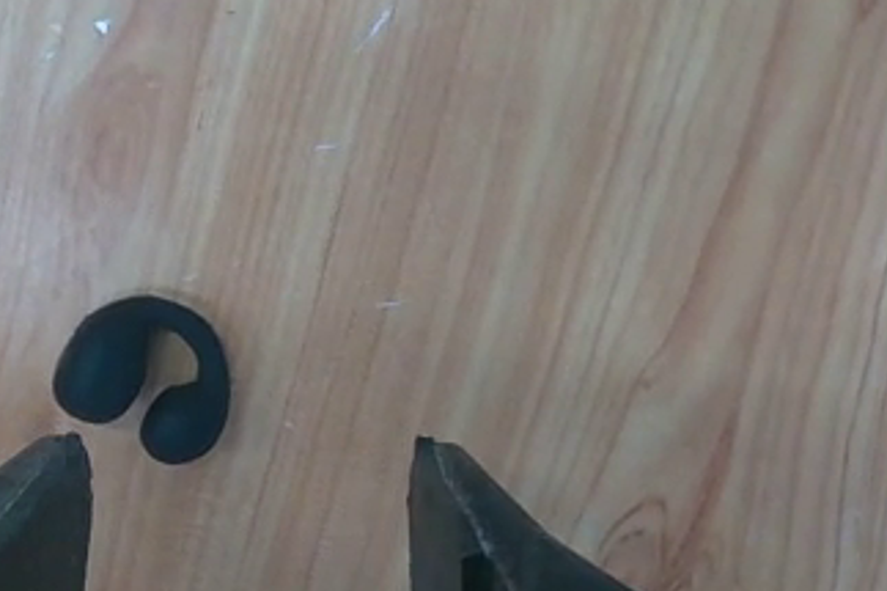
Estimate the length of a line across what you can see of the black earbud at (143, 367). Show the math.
Physical span ≈ 2.7 cm
Opposite edges: (74, 331), (227, 412)
Apparent span = √((227 − 74)² + (412 − 331)²) = 173 px
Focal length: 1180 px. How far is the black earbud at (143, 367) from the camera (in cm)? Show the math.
Depth = focal length × physical span / apparent span = 1180 × 2.7 / 173 = 18.4 cm
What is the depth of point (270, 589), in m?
0.193
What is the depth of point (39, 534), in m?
0.127
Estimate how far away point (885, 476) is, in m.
0.186
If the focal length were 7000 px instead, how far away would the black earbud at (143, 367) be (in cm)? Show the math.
Depth = focal length × physical span / apparent span = 7000 × 2.7 / 173 = 109.2 cm
